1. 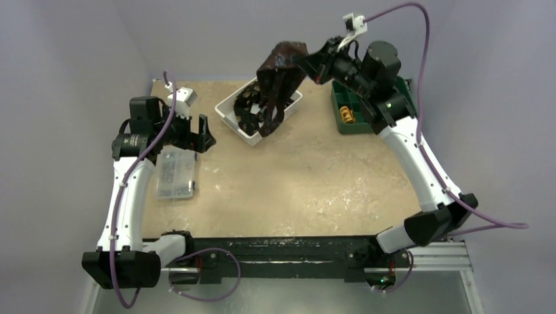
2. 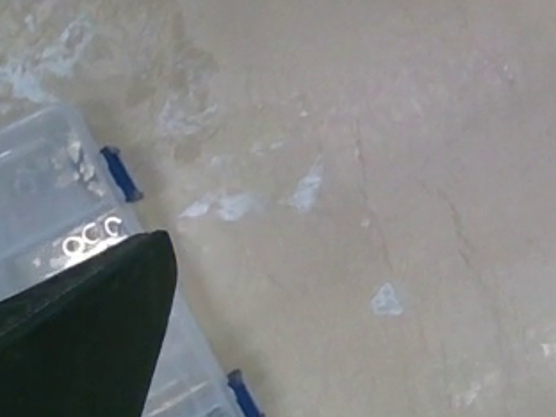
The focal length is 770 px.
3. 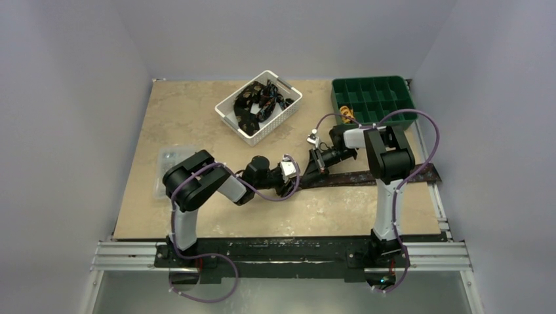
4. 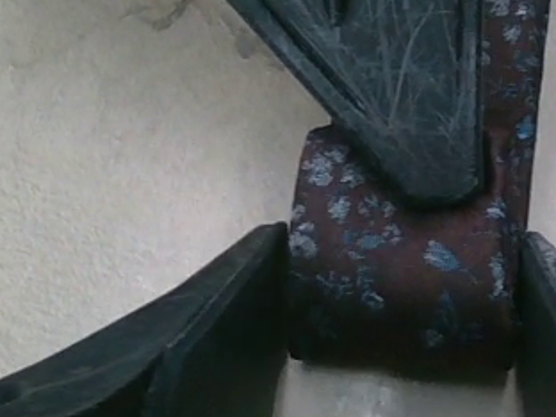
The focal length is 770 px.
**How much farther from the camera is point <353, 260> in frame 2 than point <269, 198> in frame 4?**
23.9cm

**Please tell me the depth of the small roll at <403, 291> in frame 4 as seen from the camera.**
12.6cm

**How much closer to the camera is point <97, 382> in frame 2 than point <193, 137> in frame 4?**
4.5cm

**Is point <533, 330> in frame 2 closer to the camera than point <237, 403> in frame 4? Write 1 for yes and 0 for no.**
0

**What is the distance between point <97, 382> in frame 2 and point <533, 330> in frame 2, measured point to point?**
32.4cm

